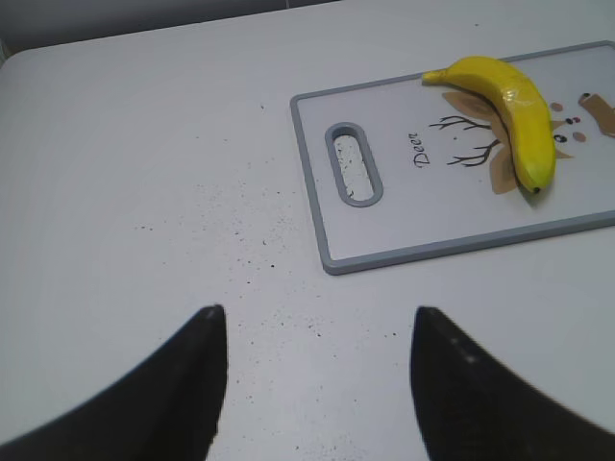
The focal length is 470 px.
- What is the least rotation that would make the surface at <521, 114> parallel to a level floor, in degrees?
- roughly 17 degrees
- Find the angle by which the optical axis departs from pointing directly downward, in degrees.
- roughly 35 degrees
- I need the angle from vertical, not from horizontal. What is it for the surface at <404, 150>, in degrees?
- roughly 88 degrees
